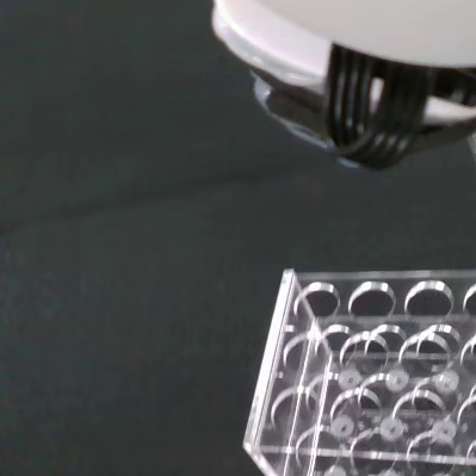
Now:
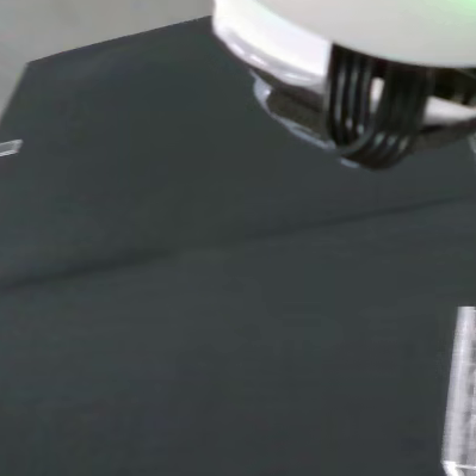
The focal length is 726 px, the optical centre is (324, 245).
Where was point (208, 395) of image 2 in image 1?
[26, 387]
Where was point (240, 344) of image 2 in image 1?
[66, 329]
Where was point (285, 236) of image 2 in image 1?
[124, 211]
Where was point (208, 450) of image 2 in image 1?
[21, 448]
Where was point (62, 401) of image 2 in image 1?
out of view
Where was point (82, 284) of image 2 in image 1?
out of view
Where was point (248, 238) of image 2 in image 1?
[85, 214]
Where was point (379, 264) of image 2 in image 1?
[222, 237]
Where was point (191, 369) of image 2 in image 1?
[10, 359]
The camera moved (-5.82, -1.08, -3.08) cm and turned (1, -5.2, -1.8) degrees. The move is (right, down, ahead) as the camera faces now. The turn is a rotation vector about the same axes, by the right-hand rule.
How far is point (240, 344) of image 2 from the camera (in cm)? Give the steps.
In image 1: (66, 329)
Lens distortion: small
Corrected for the turn = (66, 329) rotated by (-1, 5.2, 1.8) degrees = (135, 332)
Shift in x = 135 - 240 = -105 px
Pixels from centre = 135 - 324 = -189 px
Depth = (focal length * move right - pixels from centre * move ahead) / shift = (726 * (-5.82) - (-189) * (-3.08)) / (-105) = (-4225.32 - 582.12) / (-105) = -4807.44 / (-105) = 45.8 cm
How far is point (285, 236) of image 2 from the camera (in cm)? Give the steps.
In image 1: (124, 211)
Lens distortion: small
Corrected for the turn = (124, 211) rotated by (-1, 5.2, 1.8) degrees = (194, 219)
Shift in x = 194 - 285 = -91 px
Pixels from centre = 194 - 324 = -130 px
Depth = (focal length * move right - pixels from centre * move ahead) / shift = (726 * (-5.82) - (-130) * (-3.08)) / (-91) = (-4225.32 - 400.4) / (-91) = -4625.72 / (-91) = 50.8 cm
